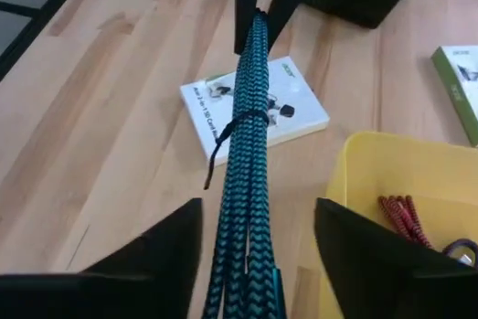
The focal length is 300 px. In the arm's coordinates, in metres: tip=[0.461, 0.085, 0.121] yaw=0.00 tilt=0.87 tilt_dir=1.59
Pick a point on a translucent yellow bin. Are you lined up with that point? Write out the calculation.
Translucent yellow bin: at (466, 183)
Where the gripper would land if lowered straight down: (264, 215)
Error right in the image ≈ 0.169 m
Error up in the image ≈ 0.065 m
Image right, in the arm's axes = (cos(yaw), sin(yaw)) = (cos(0.00), sin(0.00)) = (1.000, 0.000)
Image up, in the arm's axes = (-sin(yaw), cos(yaw)) = (0.000, 1.000)
Move = error right × image right + error up × image up = 0.169 × (1.000, 0.000) + 0.065 × (0.000, 1.000) = (0.169, 0.065) m
Target = tip + move = (0.461, 0.085) + (0.169, 0.065) = (0.630, 0.150) m
Length of the move = √(0.169² + 0.065²) = 0.181 m
Lined up (within 0.02 m)? 0.181 ≥ 0.02, so no
